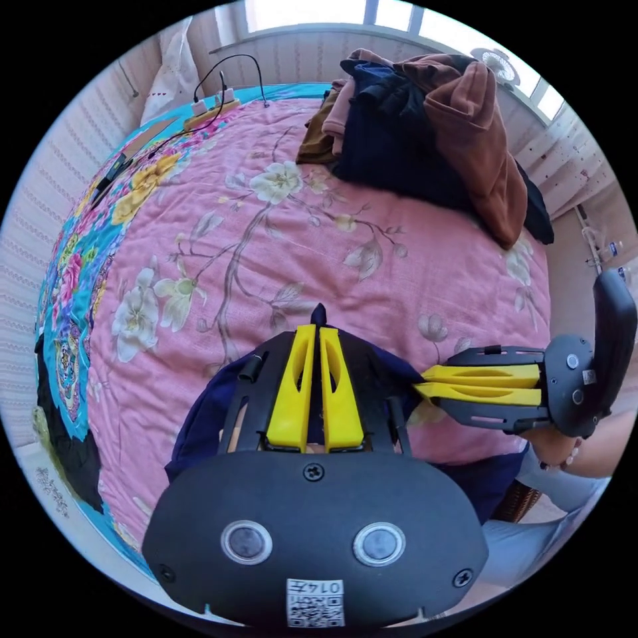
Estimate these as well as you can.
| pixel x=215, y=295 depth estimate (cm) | 19.4 |
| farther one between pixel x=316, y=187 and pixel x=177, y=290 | pixel x=316, y=187 |
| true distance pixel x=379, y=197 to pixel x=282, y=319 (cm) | 22.2 |
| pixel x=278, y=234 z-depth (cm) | 21.2 |
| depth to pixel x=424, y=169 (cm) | 18.5 |
